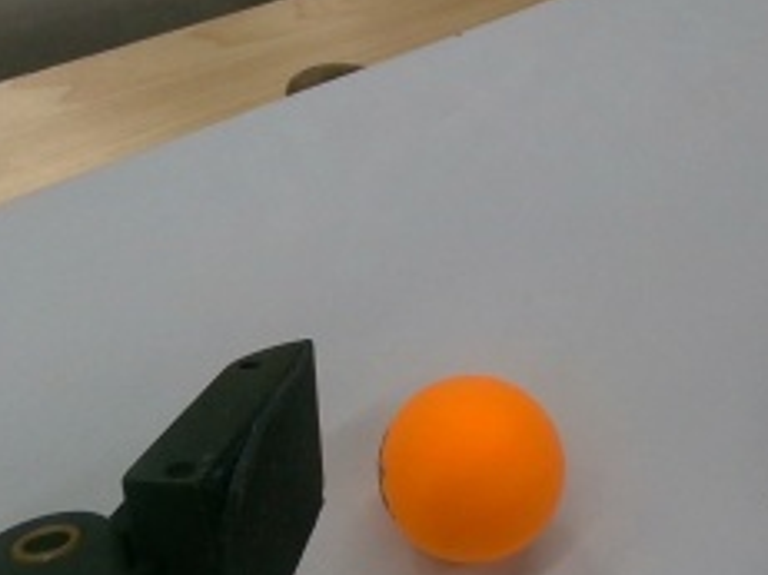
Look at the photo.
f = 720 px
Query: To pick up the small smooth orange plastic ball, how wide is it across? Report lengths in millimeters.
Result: Side to side, the width of the small smooth orange plastic ball is about 38mm.
